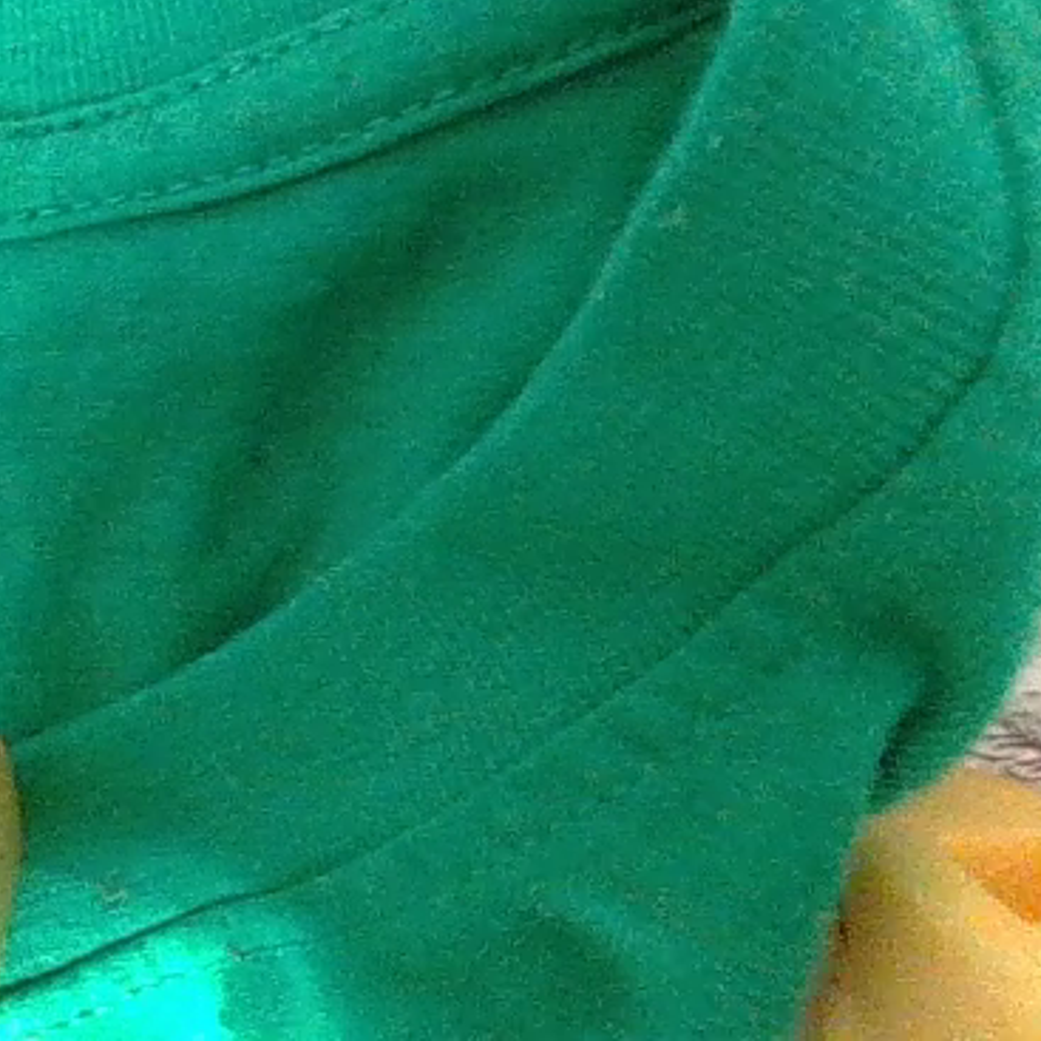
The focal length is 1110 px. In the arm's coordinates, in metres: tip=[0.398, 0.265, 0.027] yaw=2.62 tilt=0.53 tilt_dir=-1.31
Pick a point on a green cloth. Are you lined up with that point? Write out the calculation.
Green cloth: pixel (429, 358)
Going straight down, the gripper lands at: (374, 781)
Error right in the picture ≈ 0.004 m
Error up in the picture ≈ 0.035 m
Picture right, in the arm's axes = (cos(yaw), sin(yaw)) = (cos(2.62), sin(2.62)) = (-0.867, 0.498)
Picture up, in the arm's axes = (-sin(yaw), cos(yaw)) = (-0.498, -0.867)
Move = error right × picture right + error up × picture up = 0.004 × (-0.867, 0.498) + 0.035 × (-0.498, -0.867) = (-0.021, -0.028) m
New position = tip + move = (0.398, 0.265) + (-0.021, -0.028) = (0.377, 0.237) m
Length of the move = √((-0.021)² + (-0.028)²) = 0.035 m
Lined up (within 0.02 m)? 0.035 ≥ 0.02, so no
